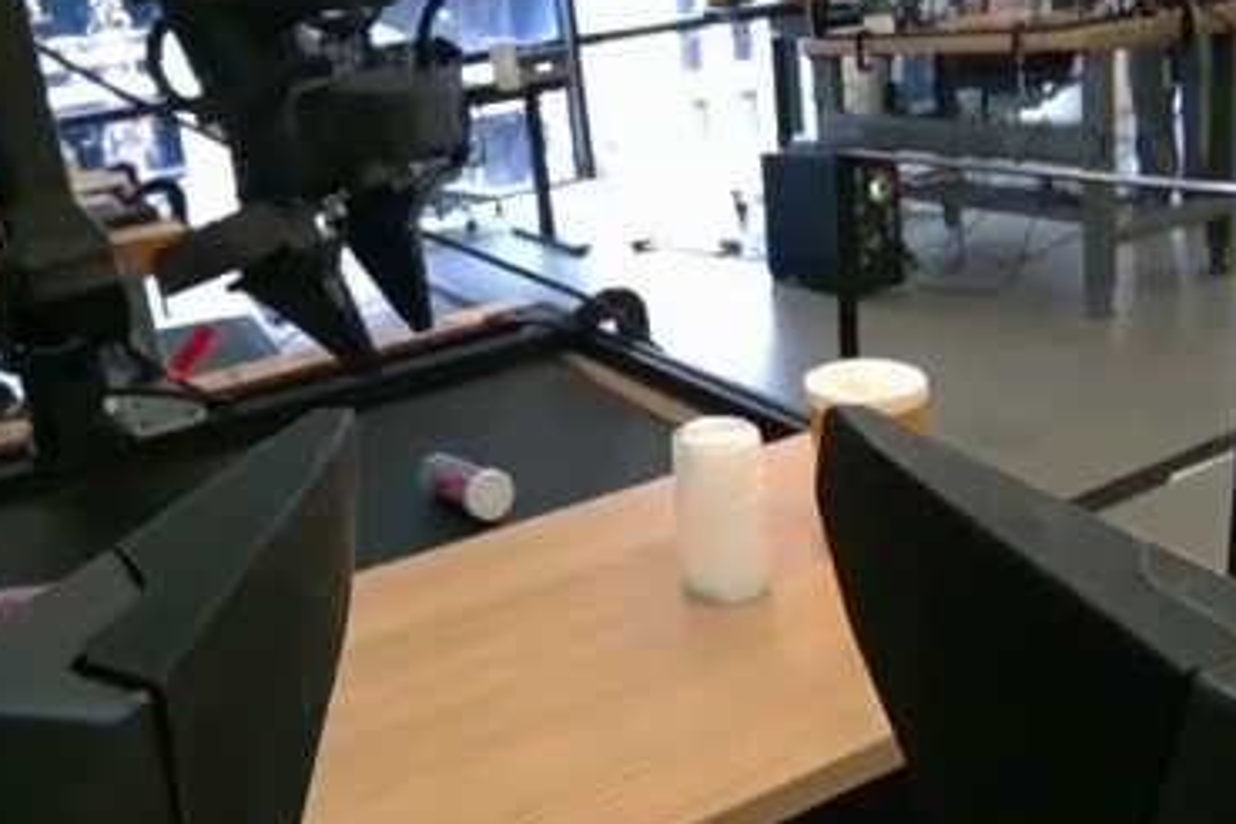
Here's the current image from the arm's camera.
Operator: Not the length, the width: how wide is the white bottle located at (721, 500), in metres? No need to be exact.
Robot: around 0.03 metres
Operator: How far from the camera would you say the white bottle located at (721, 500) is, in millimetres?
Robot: around 425 millimetres
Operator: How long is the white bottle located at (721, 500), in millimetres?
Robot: around 73 millimetres
